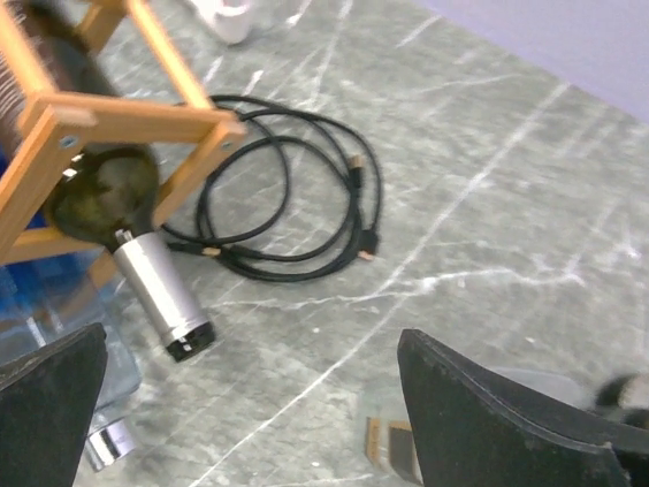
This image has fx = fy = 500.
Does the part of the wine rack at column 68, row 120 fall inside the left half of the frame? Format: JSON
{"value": "yes"}

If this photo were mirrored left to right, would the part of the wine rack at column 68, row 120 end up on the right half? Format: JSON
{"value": "yes"}

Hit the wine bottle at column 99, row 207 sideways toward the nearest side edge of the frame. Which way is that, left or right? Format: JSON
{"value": "left"}

